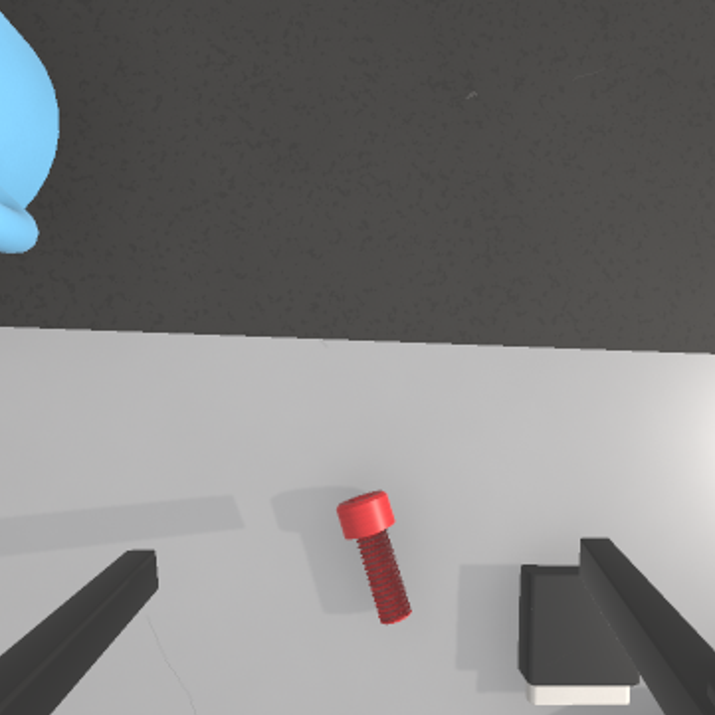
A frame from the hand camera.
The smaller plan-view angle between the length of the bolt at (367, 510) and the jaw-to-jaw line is 74°.
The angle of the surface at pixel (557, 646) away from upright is 90°.
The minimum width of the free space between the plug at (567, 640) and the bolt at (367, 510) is 34 millimeters.
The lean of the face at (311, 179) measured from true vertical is 90°.
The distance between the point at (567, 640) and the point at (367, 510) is 69 millimeters.
